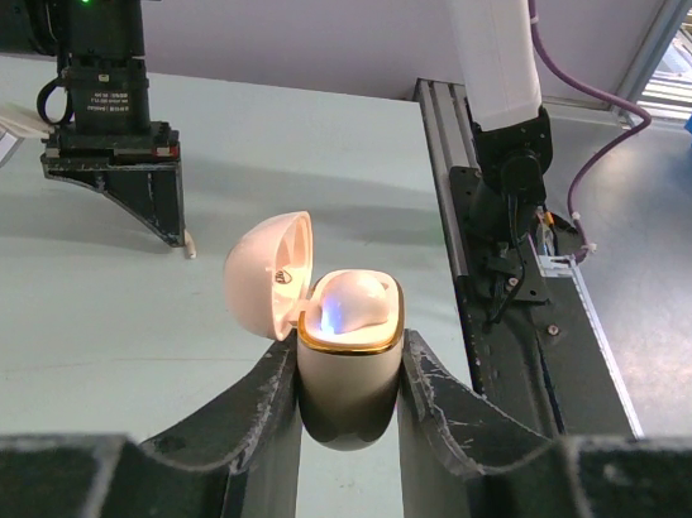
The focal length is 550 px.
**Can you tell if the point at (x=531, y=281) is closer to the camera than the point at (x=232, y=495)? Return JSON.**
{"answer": false}

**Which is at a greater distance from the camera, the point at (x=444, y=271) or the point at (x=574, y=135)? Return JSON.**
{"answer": "point at (x=574, y=135)"}

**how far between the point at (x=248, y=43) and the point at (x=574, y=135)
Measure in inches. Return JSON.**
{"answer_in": 18.1}

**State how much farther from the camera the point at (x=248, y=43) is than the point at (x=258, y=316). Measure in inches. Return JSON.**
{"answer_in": 24.8}

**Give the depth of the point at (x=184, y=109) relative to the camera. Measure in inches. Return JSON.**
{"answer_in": 26.0}

